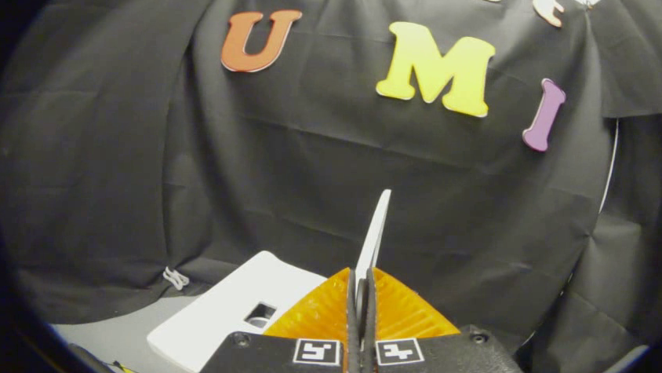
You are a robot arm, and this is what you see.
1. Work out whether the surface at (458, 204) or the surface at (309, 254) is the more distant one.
the surface at (309, 254)
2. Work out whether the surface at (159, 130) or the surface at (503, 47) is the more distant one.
the surface at (159, 130)
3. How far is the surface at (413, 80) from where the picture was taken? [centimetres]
76.3 cm
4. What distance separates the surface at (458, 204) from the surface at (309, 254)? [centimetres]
63.9 cm
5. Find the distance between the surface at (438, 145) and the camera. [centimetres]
79.8 cm
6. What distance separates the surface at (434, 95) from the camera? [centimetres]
75.1 cm
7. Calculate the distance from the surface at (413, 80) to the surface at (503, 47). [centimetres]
39.8 cm
